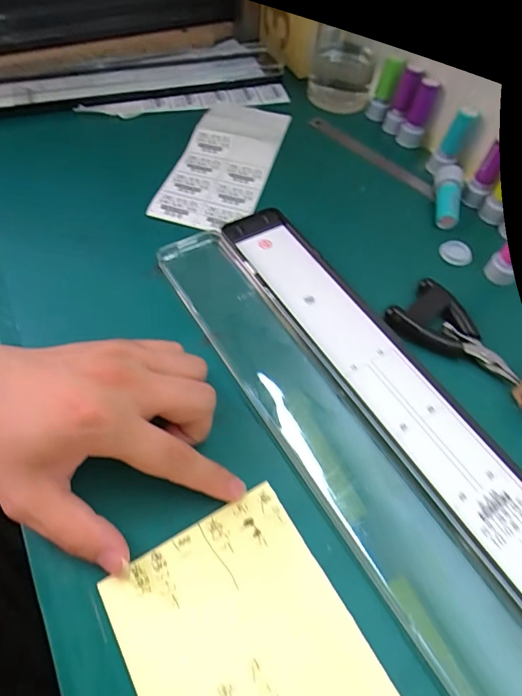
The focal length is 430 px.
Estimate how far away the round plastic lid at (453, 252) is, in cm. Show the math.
Edge pixels: (439, 253), (472, 253)
Actual span across the line of sight ≈ 2.8 cm
Span in the image = 472 - 439 = 33 px
Depth = focal length · actual span / span in the image = 430 · 2.8 / 33 = 36.5 cm
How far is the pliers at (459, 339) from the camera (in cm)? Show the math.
Edge pixels: (417, 285), (517, 385)
Actual span across the line of sight ≈ 10.0 cm
Span in the image = √((517 - 417)² + (385 - 285)²) = 141 px
Depth = focal length · actual span / span in the image = 430 · 10.0 / 141 = 30.5 cm
